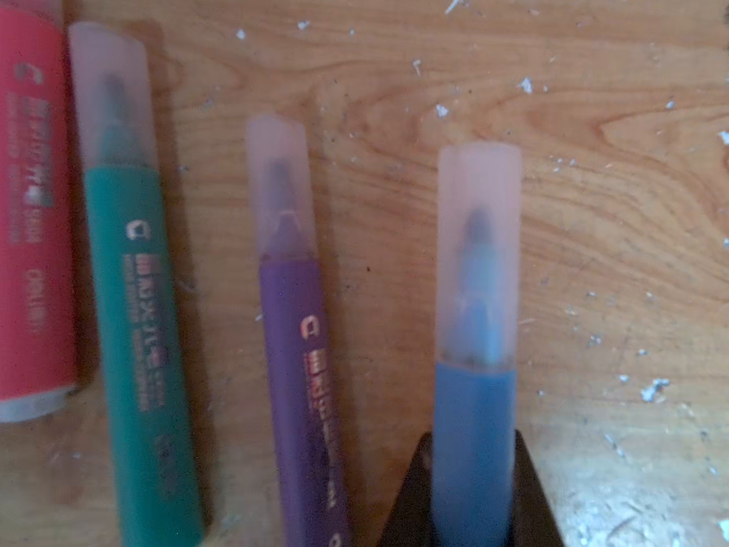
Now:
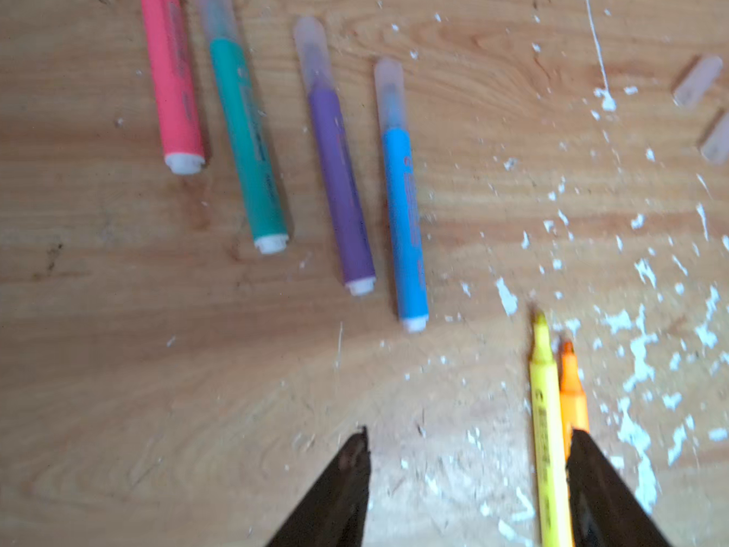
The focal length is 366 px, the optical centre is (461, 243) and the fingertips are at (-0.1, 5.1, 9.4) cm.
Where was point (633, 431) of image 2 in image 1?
out of view
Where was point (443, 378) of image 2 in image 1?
out of view
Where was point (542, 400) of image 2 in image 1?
out of view
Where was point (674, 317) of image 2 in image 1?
out of view
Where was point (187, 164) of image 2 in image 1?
[24, 411]
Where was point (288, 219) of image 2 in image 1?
[211, 497]
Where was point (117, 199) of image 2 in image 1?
out of view
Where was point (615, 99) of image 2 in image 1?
out of view
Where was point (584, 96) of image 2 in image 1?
out of view
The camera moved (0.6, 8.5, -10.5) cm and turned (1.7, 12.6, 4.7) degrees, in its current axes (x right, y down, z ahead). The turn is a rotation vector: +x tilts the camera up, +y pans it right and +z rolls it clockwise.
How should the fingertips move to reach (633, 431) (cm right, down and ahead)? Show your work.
In image 1: out of view, so can't triangulate
Depth by eye ≈ 22.2 cm
Right of the camera ≈ 10.4 cm
Down from the camera ≈ 10.7 cm
From the fingertips = (right, down, depth) - fingertips = (10.4, 10.7, 22.2) - (-0.1, 5.1, 9.4) = (10.5, 5.6, 12.8) cm
If I closed now, would that point be between the fingertips? no
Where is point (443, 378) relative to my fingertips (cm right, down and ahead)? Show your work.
In image 1: out of view, so can't triangulate
Depth by eye ≈ 19.8 cm
Right of the camera ≈ -1.0 cm
Down from the camera ≈ 6.8 cm
From the fingertips = (right, down, depth) - fingertips = (-1.0, 6.8, 19.8) - (-0.1, 5.1, 9.4) = (-0.9, 1.7, 10.4) cm
If I closed now, would that point be between the fingertips? no
